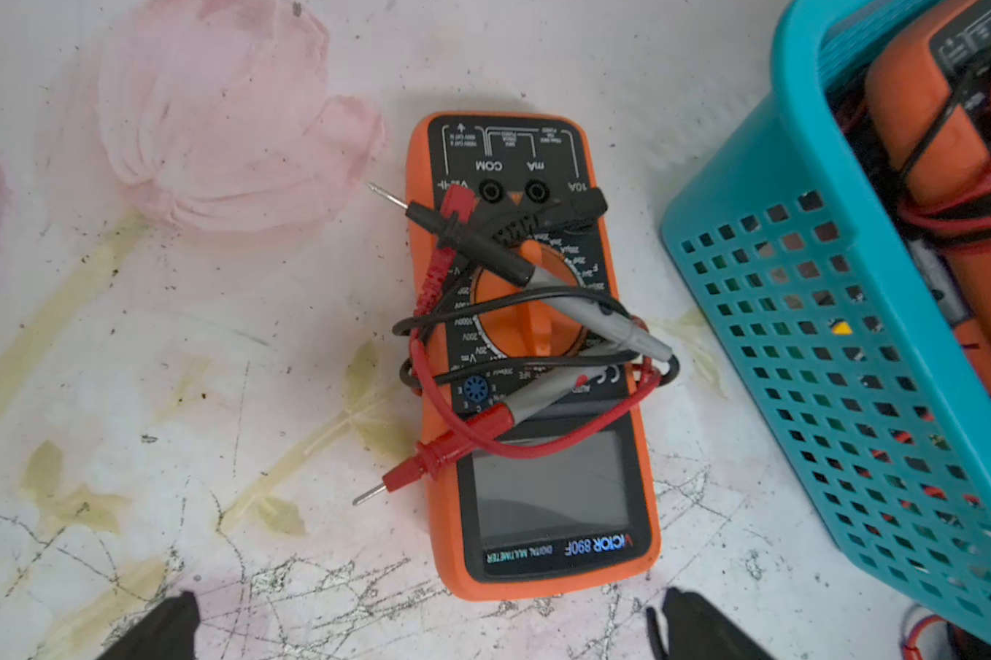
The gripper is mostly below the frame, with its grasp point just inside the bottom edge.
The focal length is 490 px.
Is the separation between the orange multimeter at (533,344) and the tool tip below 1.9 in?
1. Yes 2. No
2. No
